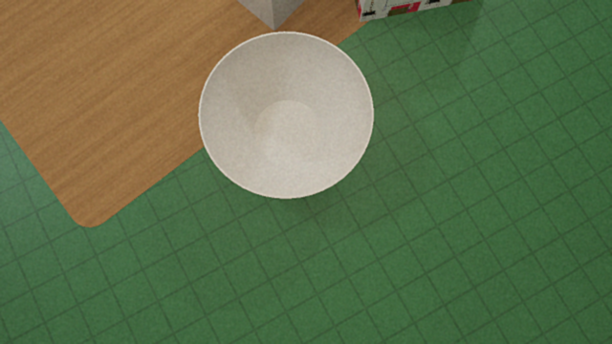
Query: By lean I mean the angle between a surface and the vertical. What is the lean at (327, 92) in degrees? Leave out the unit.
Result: 43
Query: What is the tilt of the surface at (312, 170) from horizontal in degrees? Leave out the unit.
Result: 45
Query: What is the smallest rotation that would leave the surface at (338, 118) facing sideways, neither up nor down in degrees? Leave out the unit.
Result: 44
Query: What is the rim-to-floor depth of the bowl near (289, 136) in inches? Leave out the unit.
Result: 2
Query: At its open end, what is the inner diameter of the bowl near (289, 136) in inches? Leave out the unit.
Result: 4
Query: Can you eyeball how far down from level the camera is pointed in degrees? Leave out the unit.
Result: 78
